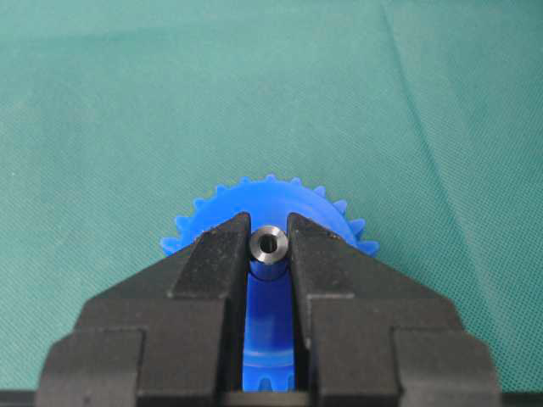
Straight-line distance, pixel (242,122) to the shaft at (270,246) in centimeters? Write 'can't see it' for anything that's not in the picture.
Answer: About 11.4 centimeters
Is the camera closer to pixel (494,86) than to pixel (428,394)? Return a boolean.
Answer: False
